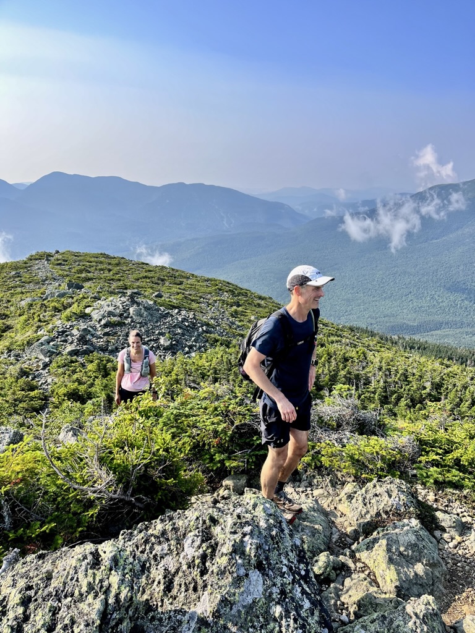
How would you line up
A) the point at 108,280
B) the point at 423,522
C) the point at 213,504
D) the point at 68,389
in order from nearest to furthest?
1. the point at 213,504
2. the point at 423,522
3. the point at 68,389
4. the point at 108,280

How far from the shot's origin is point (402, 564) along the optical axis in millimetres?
3164

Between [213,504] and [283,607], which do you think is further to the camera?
[213,504]

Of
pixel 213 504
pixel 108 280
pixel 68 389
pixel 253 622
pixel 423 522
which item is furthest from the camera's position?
pixel 108 280

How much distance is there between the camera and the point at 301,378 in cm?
354

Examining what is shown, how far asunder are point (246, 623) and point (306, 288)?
7.88ft

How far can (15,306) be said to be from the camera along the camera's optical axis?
2564cm

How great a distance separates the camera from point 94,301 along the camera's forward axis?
23812 millimetres

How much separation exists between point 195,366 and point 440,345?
75078 mm

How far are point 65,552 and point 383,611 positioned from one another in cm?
218

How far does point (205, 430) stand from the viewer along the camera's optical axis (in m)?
4.80

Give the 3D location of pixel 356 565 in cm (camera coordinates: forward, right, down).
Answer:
(328, 106, 222)

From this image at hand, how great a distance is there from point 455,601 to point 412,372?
519 inches

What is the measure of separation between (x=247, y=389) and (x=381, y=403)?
8.15 meters

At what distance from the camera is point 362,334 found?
52594 mm

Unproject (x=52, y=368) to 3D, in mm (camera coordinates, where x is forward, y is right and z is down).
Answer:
(14602, -7329, 2050)

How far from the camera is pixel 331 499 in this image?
441 cm

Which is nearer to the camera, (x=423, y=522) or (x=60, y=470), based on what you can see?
(x=60, y=470)

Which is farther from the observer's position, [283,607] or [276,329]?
[276,329]

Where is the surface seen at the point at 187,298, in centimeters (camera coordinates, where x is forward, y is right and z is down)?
(3516, -476, -174)

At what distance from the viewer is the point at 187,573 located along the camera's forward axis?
7.13 feet

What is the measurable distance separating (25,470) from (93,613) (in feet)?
5.37

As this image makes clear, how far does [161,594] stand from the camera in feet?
6.87
